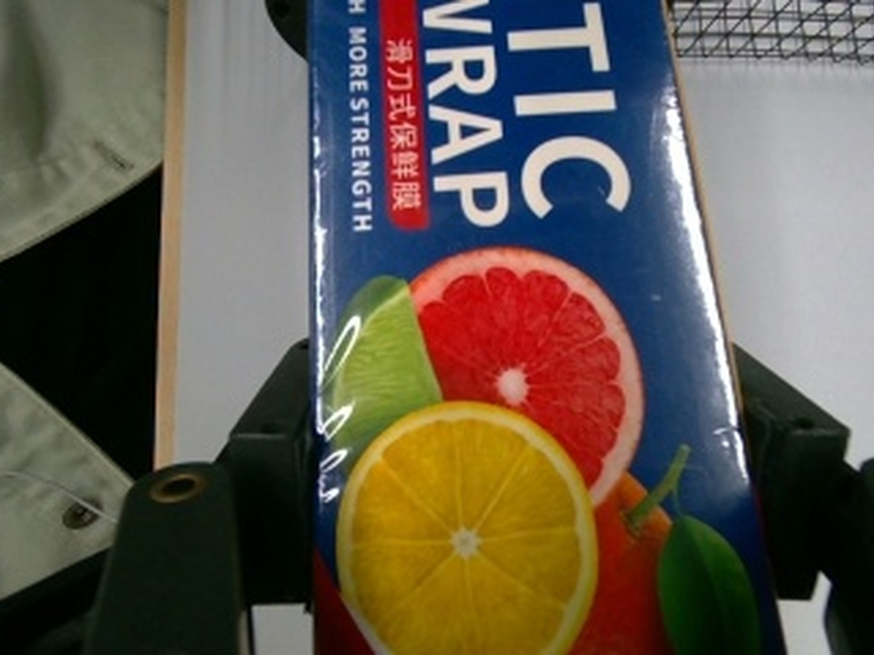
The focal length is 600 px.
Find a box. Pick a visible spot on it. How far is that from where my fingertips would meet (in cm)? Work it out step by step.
Where the fingertips would meet: pixel (502, 361), depth ≈ 11.2 cm
Box: pixel (539, 525), depth ≈ 7.1 cm
Ahead = object depth - fingertip depth = 7.1 - 11.2 = -4.1 cm
Right of the fingertips ≈ 0.1 cm
Down from the fingertips ≈ 1.7 cm
Distance = √(ahead² + right² + down²) = √((-4.1)² + 0.1² + 1.7²) = 4.4 cm
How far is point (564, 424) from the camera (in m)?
0.074
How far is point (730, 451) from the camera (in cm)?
7.3
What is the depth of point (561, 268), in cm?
7.8
